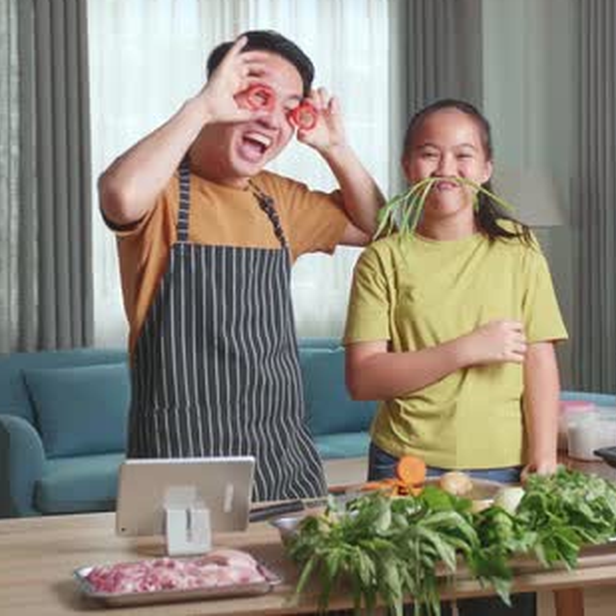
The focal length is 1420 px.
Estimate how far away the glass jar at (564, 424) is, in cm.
321.9
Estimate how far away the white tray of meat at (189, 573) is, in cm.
174.0
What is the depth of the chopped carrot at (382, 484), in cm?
201.8
